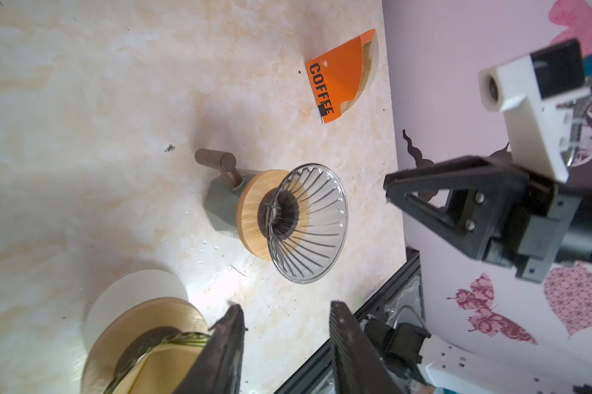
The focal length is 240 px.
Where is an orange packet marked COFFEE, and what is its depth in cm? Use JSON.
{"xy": [340, 71], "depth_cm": 41.0}
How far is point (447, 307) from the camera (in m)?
0.737
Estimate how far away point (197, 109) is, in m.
0.331
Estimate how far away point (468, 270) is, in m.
0.670
